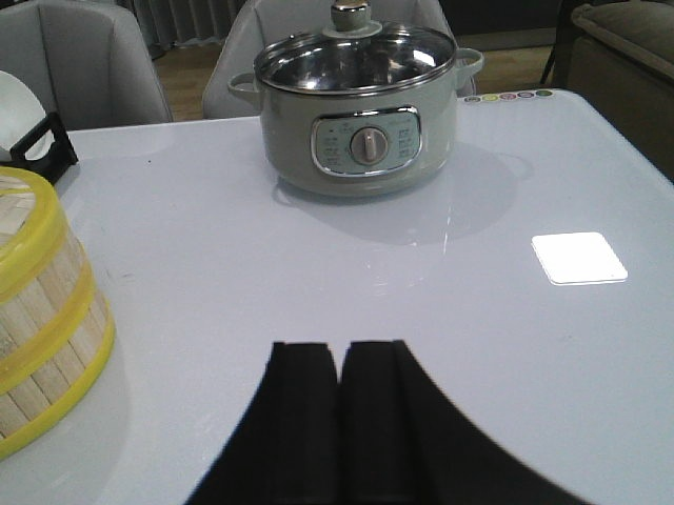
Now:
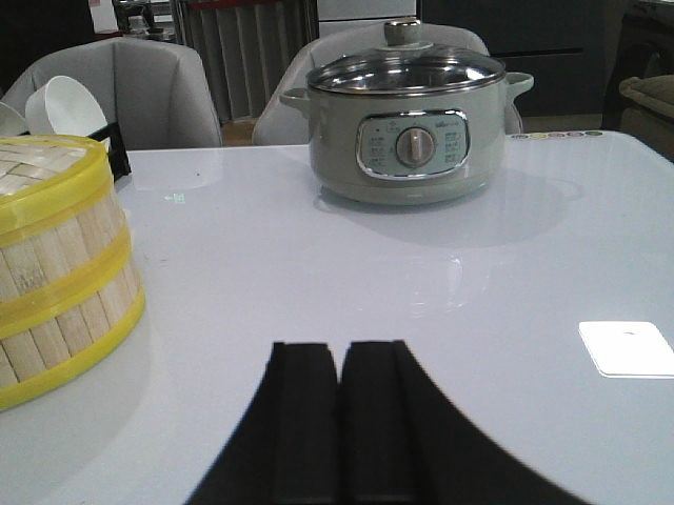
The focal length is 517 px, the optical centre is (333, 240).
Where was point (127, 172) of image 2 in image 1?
[74, 160]
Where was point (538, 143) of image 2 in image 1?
[490, 107]
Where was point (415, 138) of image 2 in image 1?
[369, 138]
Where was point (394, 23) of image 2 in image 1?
[341, 8]
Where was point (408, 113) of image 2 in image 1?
[360, 113]
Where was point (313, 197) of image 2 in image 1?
[271, 187]
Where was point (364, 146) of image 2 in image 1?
[319, 146]
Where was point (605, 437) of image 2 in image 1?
[544, 450]
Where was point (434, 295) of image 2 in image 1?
[393, 303]
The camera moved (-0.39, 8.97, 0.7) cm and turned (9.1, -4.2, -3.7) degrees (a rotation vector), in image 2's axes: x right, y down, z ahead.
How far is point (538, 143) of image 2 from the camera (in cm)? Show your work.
Same point in image 1: (490, 107)
Lens distortion: small
Corrected for the turn = (490, 107) rotated by (-9.1, 4.2, 3.7) degrees = (533, 201)
Shift in y = 201 - 143 = 58 px
Pixels from centre = 201 - 240 = -39 px
Depth = (focal length × move down - pixels from centre × move ahead) / shift = (517 × 8.97 - (-39) × 0.7) / 58 = (4637.49 - (-27.3)) / 58 = 4664.79 / 58 = 80.4 cm
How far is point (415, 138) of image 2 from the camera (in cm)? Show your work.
Same point in image 1: (369, 138)
Lens distortion: small
Corrected for the turn = (369, 138) rotated by (-9.1, 4.2, 3.7) degrees = (410, 225)
Shift in y = 225 - 138 = 87 px
Pixels from centre = 225 - 240 = -15 px
Depth = (focal length × move down - pixels from centre × move ahead) / shift = (517 × 8.97 - (-15) × 0.7) / 87 = (4637.49 - (-10.5)) / 87 = 4647.99 / 87 = 53.4 cm
